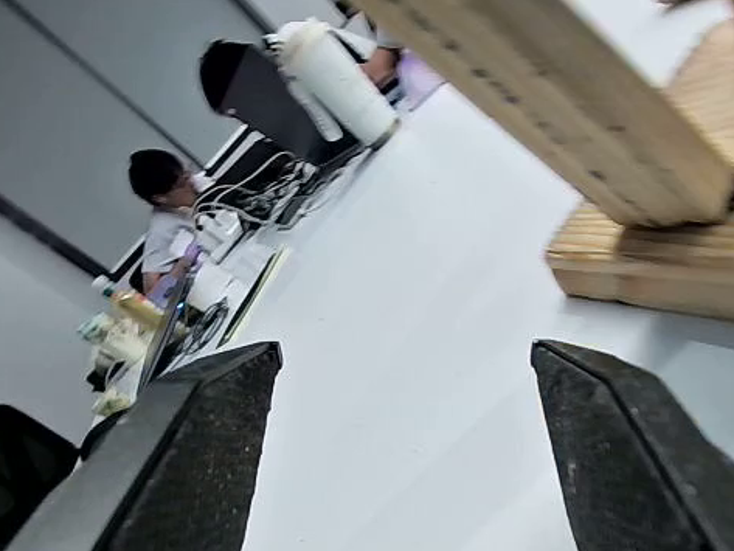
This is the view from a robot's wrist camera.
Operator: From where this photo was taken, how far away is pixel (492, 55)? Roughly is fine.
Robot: Roughly 12 cm
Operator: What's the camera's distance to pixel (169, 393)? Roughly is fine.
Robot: Roughly 7 cm
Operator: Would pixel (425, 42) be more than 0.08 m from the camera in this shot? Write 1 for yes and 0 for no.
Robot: 1
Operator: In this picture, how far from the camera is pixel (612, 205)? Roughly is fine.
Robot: Roughly 15 cm
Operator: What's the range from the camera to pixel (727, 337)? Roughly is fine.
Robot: Roughly 14 cm
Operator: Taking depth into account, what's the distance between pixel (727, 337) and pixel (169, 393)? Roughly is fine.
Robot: Roughly 16 cm
